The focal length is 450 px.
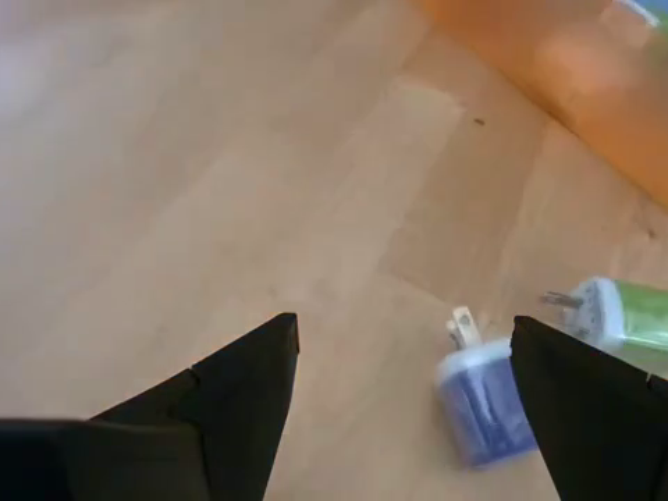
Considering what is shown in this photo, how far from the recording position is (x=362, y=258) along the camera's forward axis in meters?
0.199

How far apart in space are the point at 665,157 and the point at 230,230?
217 mm

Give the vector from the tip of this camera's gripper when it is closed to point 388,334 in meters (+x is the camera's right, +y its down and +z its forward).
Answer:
(0.006, 0.013, 0.070)

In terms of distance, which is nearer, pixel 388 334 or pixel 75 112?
pixel 388 334

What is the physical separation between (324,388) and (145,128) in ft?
0.534

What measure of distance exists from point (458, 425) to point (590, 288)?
0.076 meters

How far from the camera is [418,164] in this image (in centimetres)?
23.3

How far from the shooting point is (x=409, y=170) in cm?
23.1

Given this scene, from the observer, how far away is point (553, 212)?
220 mm

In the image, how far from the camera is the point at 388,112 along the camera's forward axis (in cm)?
25.5

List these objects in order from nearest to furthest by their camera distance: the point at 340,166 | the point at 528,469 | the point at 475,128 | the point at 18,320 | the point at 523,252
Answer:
the point at 528,469, the point at 18,320, the point at 523,252, the point at 340,166, the point at 475,128

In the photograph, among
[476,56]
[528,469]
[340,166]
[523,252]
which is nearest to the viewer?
[528,469]

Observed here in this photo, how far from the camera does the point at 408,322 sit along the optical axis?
18.2cm

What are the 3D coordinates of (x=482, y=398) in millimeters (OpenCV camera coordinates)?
(46, 46, 137)

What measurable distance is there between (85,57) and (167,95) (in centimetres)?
5.9

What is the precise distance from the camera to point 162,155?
0.227m

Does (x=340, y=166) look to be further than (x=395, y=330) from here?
Yes

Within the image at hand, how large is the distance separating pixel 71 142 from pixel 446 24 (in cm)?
24.2

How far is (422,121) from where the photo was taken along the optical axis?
25.3cm

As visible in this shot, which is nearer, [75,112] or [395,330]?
[395,330]

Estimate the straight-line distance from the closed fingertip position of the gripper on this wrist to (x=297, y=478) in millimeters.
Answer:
74

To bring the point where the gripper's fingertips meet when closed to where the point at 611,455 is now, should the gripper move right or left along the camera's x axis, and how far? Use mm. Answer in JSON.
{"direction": "right", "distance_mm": 26}

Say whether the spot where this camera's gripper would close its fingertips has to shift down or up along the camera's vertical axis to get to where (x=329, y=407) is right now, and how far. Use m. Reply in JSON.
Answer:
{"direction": "down", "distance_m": 0.036}

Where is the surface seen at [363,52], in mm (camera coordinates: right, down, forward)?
(19, -126, 287)

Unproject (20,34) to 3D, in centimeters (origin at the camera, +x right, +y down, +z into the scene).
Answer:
(-18.4, -12.7, 27.5)

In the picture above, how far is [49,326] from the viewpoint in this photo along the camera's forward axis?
174 millimetres

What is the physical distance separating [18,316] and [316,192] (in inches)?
5.12
